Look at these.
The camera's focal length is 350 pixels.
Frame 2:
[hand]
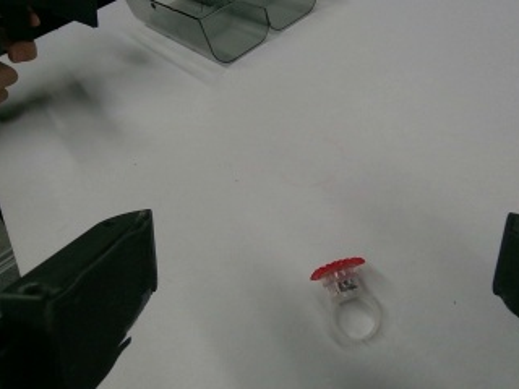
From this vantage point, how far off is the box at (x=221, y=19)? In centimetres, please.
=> 28.7 cm
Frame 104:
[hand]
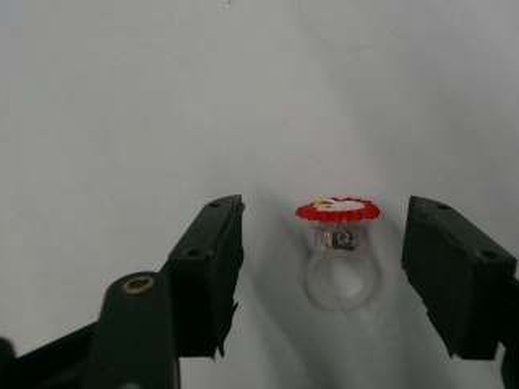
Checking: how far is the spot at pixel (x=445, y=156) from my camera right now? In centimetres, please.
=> 11.0 cm
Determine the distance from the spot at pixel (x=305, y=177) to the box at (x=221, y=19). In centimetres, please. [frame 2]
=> 16.6 cm
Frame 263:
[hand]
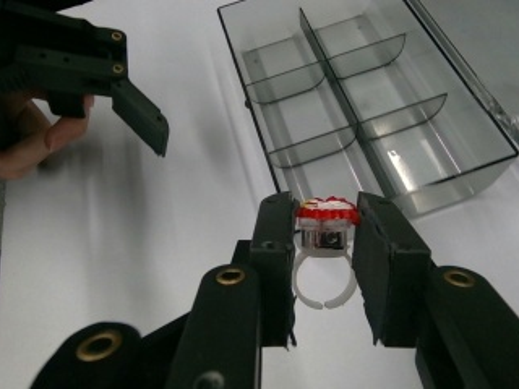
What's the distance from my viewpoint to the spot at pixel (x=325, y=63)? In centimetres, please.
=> 24.5 cm
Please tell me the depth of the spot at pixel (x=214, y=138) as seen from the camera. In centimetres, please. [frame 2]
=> 25.0 cm
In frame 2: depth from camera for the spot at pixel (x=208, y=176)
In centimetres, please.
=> 22.7 cm
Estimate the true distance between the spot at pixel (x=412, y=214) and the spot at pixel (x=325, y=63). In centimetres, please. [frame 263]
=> 12.0 cm
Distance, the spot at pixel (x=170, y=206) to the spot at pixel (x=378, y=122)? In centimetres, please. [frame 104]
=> 7.8 cm
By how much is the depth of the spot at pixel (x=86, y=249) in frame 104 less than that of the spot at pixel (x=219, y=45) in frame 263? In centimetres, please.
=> 17.5 cm
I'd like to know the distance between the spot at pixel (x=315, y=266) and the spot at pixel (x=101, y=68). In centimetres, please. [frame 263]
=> 16.1 cm
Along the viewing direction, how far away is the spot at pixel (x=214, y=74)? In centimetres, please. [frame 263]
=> 29.4 cm
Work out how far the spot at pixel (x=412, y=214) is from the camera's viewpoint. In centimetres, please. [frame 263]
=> 20.6 cm
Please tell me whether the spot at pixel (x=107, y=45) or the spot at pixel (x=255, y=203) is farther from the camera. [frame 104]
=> the spot at pixel (x=107, y=45)
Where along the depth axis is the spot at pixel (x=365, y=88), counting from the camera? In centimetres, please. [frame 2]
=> 23.4 cm
